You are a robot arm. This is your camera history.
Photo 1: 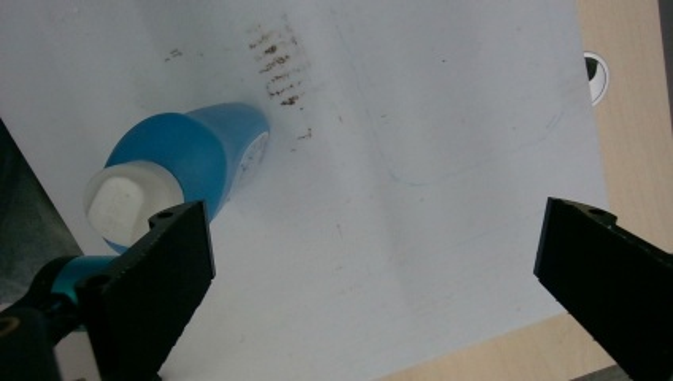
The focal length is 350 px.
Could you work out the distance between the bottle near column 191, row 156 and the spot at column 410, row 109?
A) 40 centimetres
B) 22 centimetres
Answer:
B) 22 centimetres
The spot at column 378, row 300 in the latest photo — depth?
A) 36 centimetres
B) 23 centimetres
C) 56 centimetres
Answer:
A) 36 centimetres
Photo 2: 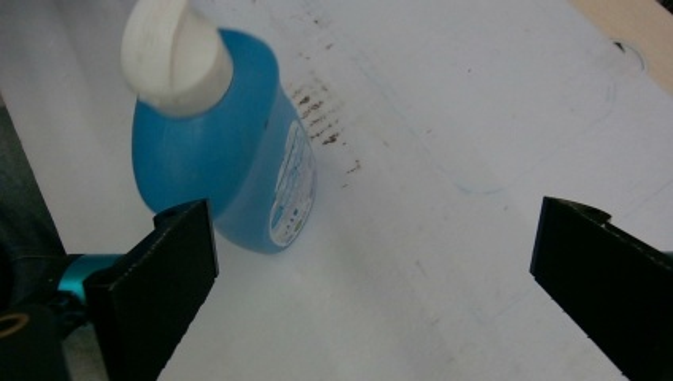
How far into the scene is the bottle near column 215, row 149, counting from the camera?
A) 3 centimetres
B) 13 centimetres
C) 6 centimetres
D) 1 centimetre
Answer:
B) 13 centimetres
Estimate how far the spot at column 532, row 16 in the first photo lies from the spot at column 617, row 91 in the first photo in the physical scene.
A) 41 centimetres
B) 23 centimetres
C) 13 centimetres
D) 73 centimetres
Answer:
C) 13 centimetres
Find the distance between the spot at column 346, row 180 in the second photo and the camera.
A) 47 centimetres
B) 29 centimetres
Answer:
B) 29 centimetres
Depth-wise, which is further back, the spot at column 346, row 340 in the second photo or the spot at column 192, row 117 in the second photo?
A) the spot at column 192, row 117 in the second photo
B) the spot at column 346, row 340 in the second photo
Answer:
B) the spot at column 346, row 340 in the second photo
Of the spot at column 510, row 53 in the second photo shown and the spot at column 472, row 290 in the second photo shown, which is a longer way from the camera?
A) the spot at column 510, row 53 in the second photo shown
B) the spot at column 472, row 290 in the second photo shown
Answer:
A) the spot at column 510, row 53 in the second photo shown
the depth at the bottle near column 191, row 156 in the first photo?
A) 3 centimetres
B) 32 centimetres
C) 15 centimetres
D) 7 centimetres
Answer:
C) 15 centimetres
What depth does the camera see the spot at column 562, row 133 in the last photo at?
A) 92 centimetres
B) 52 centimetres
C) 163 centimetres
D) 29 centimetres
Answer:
D) 29 centimetres
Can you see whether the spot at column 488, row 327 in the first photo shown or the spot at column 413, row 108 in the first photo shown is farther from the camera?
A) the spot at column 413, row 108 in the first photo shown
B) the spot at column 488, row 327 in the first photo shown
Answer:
B) the spot at column 488, row 327 in the first photo shown
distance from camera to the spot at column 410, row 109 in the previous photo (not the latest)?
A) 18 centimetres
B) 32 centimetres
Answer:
B) 32 centimetres
